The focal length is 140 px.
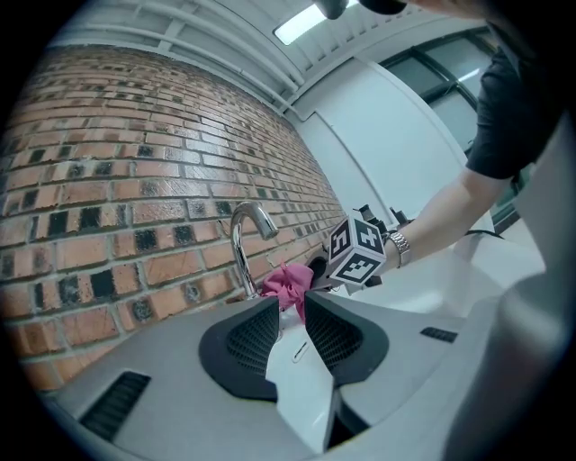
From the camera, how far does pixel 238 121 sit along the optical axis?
0.606 meters

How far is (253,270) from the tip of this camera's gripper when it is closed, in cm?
26.6

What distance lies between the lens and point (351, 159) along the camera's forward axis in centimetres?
129.6

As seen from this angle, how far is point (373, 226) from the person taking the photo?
0.684 feet

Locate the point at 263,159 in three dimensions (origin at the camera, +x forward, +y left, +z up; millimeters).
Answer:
(624, 130, 343)

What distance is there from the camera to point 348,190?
1366 millimetres

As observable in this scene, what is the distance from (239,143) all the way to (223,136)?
82mm

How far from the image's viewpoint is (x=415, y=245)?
18.1cm

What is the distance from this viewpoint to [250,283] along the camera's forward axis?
24.7 cm

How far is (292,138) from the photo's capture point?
1243 millimetres

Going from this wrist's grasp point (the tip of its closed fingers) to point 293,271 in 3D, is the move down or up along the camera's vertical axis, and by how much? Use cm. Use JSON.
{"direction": "down", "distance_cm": 4.0}

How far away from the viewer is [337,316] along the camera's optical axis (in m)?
0.063

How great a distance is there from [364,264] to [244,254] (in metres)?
0.212

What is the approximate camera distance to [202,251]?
26.8 centimetres

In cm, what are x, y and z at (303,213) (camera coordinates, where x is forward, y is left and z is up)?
(69.1, -7.3, 7.7)

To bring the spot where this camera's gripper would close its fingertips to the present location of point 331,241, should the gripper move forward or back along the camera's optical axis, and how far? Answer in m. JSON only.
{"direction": "forward", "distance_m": 0.119}

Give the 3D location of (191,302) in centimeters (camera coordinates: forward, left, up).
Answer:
(20.8, 18.9, -14.3)

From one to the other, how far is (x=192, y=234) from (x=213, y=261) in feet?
0.255

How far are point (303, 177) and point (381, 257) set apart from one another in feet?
2.818

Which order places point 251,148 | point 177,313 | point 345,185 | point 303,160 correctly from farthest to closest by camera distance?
point 345,185
point 303,160
point 251,148
point 177,313

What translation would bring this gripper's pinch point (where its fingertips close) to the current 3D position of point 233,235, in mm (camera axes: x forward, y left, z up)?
(135, 114, 41)

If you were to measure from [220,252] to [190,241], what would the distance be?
0.072 m

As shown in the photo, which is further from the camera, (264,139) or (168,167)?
(264,139)

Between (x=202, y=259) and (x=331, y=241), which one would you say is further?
(x=202, y=259)

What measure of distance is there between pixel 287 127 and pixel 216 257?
161.1 centimetres

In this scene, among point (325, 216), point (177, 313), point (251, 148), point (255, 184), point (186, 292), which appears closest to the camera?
point (177, 313)

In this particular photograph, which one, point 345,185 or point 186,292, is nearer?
point 186,292
